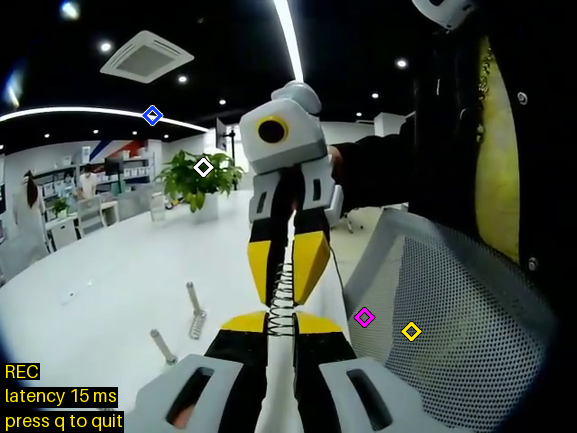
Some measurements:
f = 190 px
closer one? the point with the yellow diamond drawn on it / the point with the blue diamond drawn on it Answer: the point with the yellow diamond drawn on it
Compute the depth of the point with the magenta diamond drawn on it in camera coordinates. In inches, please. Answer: around 10.1 inches
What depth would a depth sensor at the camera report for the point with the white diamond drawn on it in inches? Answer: around 28.1 inches
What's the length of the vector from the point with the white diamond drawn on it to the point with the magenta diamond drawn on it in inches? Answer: around 29.7 inches
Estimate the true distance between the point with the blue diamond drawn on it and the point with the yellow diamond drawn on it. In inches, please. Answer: around 212.7 inches
